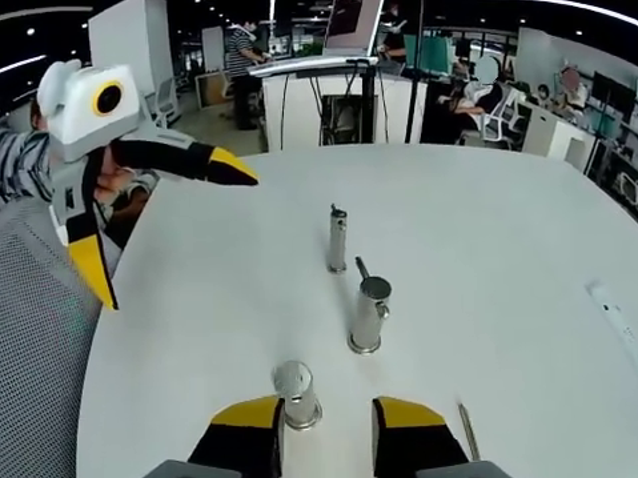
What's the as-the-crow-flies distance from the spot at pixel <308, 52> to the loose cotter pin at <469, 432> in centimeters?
423.2 centimeters
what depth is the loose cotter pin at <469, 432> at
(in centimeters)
14.1 centimeters
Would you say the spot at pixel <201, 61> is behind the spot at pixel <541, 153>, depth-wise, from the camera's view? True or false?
true
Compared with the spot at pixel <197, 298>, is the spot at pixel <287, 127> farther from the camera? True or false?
true
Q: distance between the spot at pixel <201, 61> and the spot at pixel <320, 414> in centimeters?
524.5 centimeters
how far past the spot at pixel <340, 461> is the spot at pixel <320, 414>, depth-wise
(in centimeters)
2.6 centimeters
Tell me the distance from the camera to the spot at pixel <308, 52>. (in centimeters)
333.2 centimeters
